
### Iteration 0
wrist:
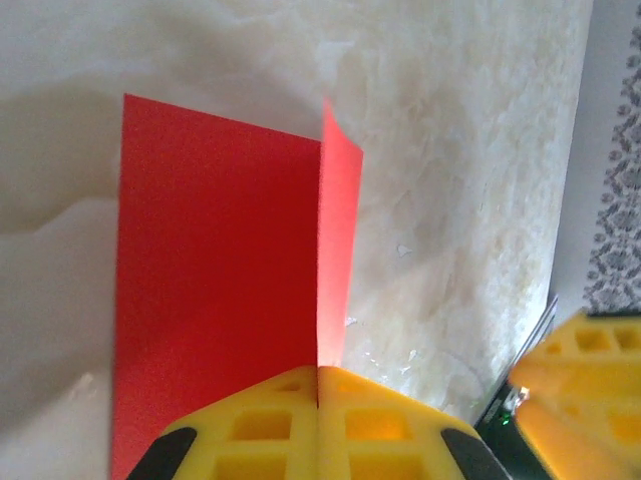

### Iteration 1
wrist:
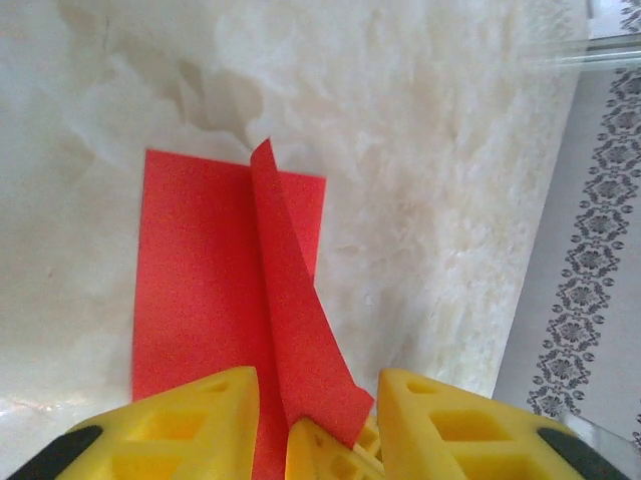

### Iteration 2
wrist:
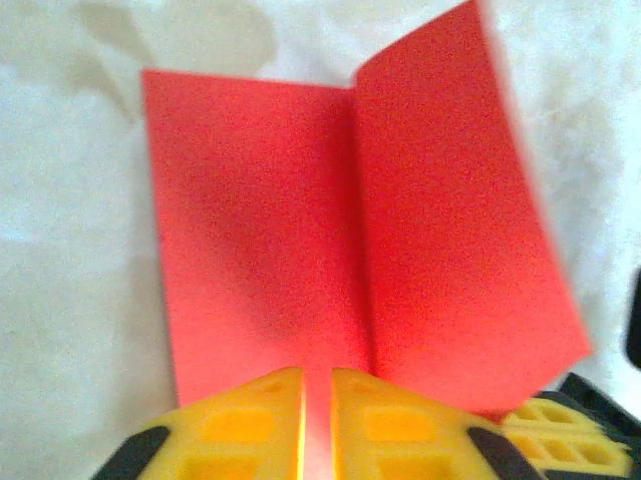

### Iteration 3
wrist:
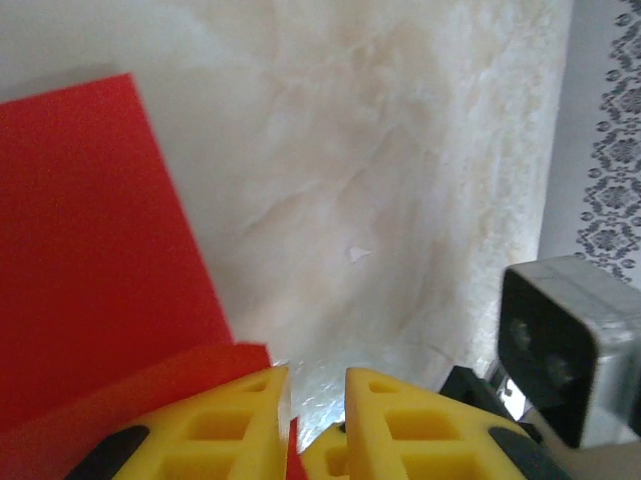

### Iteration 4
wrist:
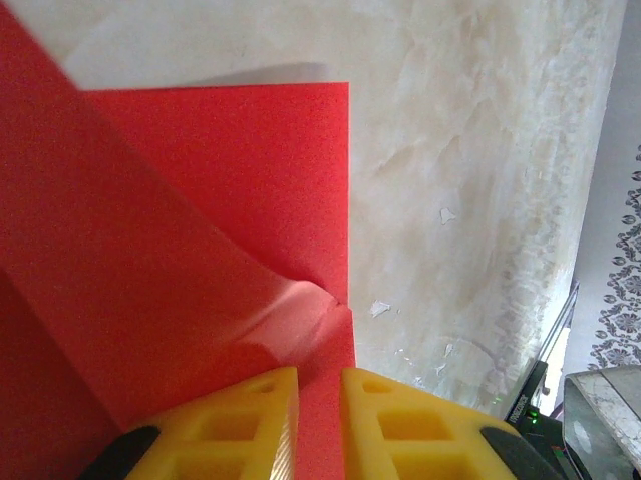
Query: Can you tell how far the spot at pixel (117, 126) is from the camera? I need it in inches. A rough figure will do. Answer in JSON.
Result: {"estimate_in": 2}
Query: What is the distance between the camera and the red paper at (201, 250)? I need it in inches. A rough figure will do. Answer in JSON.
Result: {"estimate_in": 3}
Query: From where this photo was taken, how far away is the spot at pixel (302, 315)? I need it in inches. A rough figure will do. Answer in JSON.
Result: {"estimate_in": 4}
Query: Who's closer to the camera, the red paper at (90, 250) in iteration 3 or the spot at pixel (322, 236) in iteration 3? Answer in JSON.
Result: {"estimate": "red paper at (90, 250) in iteration 3"}
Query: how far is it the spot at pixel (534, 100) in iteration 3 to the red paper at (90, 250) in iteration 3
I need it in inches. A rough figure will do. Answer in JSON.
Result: {"estimate_in": 15}
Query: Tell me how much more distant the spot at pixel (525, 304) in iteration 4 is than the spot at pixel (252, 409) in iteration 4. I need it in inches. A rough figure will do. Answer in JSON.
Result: {"estimate_in": 10}
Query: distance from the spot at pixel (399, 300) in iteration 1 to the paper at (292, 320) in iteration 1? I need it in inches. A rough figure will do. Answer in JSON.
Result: {"estimate_in": 6}
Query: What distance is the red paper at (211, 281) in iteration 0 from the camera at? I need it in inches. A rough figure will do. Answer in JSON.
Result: {"estimate_in": 4}
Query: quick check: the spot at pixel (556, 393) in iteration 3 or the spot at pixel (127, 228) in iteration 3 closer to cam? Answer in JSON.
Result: {"estimate": "spot at pixel (127, 228) in iteration 3"}
